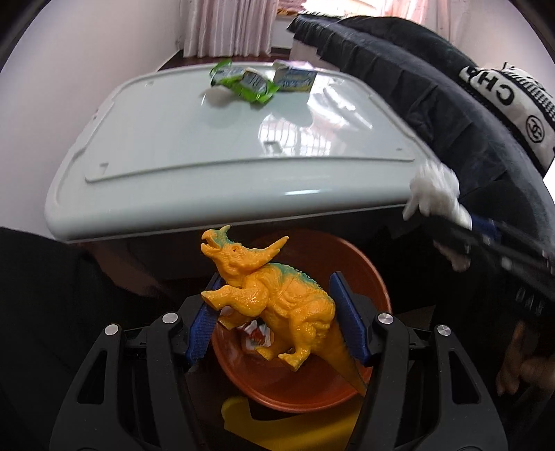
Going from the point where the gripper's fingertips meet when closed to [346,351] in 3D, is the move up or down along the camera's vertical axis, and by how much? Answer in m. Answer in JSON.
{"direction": "down", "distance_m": 0.027}

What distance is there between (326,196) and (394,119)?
0.314 meters

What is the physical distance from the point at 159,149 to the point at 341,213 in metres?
0.238

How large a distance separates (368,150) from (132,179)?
0.320 meters

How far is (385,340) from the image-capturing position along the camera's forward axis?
0.207 ft

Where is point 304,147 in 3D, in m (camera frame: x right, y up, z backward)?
(0.033, 0.101, -0.262)

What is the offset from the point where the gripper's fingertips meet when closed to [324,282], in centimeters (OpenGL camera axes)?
(8.3, -6.9, -24.1)

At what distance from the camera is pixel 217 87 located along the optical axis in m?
0.339

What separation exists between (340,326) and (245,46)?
7.171ft

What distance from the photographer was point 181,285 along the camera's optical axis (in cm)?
47.5

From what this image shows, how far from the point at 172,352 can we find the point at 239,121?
295 mm

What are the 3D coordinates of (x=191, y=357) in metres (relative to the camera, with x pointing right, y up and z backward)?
(-0.031, -0.047, -0.061)

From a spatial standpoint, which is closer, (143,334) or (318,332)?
(143,334)

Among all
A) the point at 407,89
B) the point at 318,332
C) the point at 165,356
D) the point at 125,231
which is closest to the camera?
the point at 165,356

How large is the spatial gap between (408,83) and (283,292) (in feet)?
1.752

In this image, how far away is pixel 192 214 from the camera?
187 mm

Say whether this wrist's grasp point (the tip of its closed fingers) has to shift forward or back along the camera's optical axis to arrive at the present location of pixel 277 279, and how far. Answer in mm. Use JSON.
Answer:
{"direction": "back", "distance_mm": 31}

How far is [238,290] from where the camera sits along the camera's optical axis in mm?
91

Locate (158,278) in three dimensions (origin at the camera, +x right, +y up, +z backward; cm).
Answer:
(-28.8, -12.4, -43.7)

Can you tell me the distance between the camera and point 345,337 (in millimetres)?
85

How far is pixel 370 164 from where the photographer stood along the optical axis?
269 mm

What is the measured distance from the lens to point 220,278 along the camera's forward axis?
104 mm

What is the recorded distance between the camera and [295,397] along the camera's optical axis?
206 mm

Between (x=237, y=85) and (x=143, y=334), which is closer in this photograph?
(x=143, y=334)

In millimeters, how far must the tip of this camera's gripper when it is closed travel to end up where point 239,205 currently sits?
94

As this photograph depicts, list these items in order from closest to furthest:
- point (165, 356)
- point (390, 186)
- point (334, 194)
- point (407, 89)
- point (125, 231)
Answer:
point (165, 356) < point (125, 231) < point (334, 194) < point (390, 186) < point (407, 89)

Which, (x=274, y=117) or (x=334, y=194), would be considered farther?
(x=274, y=117)
